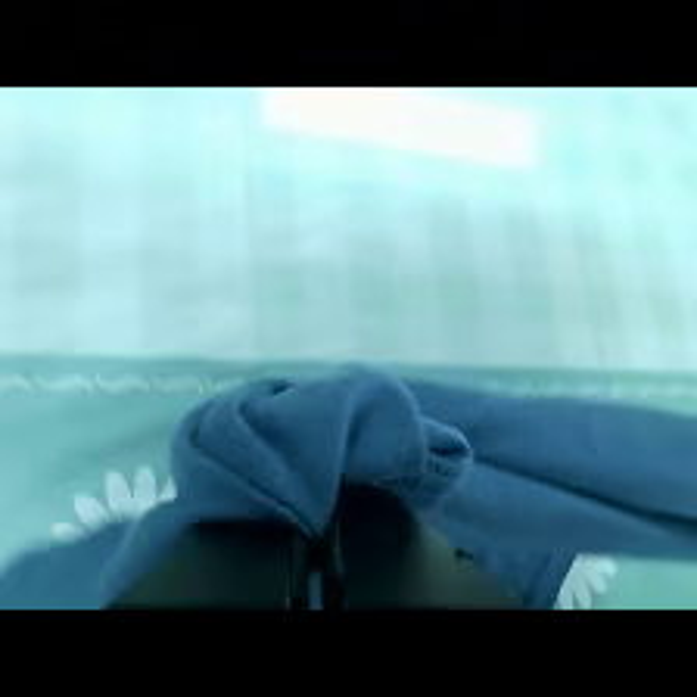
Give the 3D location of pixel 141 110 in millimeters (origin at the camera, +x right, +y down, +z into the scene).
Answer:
(-127, -174, 519)

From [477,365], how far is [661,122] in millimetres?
388

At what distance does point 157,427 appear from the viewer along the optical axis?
0.456 metres

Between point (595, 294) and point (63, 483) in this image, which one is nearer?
point (63, 483)

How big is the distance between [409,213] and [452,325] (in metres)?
0.096

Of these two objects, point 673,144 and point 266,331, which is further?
point 673,144

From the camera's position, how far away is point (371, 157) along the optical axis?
1.944ft

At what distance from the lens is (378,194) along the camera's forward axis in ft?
1.916

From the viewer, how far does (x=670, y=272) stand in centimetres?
70.7

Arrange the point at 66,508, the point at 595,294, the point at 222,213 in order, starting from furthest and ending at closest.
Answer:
the point at 595,294, the point at 222,213, the point at 66,508

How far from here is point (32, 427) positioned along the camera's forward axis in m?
0.425

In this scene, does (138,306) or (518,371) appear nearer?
(138,306)

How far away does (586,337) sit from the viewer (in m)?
0.638

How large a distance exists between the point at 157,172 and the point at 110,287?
0.304ft

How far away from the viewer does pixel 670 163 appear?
0.757 meters

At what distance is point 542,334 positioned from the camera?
618 millimetres

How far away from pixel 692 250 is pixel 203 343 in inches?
20.05

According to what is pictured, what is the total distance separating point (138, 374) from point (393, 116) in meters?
0.310

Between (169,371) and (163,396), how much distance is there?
1.7 cm

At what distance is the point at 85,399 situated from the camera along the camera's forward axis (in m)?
0.443

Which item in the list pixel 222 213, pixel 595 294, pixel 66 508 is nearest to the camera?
pixel 66 508

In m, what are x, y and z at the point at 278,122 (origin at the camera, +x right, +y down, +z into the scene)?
(-0.035, -0.180, 0.565)

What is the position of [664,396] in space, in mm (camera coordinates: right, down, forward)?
(300, 32, 659)
